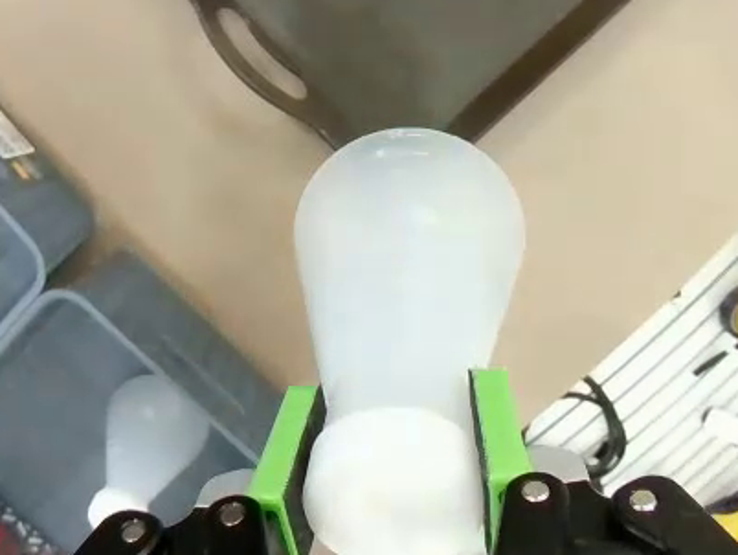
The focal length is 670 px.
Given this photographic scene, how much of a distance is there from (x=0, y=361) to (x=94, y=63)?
0.258 metres

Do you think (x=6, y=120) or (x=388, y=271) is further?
(x=6, y=120)

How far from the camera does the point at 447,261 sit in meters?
0.179

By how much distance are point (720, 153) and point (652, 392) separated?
12.62 inches

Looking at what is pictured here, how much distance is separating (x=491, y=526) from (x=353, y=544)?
0.028 meters

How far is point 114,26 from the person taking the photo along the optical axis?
43.4cm

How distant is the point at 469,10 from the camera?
442 millimetres

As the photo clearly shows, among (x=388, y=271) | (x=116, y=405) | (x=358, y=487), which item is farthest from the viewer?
(x=116, y=405)

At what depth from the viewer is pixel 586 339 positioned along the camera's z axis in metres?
0.533

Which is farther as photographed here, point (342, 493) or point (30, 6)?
point (30, 6)

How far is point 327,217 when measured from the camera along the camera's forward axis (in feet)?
0.657

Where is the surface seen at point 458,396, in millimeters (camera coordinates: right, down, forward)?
(19, 25, 141)

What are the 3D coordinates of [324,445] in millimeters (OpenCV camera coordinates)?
(-9, 33, 128)

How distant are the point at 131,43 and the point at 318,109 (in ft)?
0.480

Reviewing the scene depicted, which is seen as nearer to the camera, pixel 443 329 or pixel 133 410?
pixel 443 329

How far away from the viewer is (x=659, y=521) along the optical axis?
9.3 centimetres

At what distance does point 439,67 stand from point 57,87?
0.282 meters

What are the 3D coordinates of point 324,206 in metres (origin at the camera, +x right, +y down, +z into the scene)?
(-0.014, -0.022, 0.205)

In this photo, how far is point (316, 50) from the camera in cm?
44.6

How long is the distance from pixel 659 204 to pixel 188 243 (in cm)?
37.1

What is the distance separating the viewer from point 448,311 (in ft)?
0.543

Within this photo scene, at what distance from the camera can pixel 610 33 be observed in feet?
1.495

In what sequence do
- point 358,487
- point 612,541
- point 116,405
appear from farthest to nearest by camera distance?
point 116,405
point 358,487
point 612,541
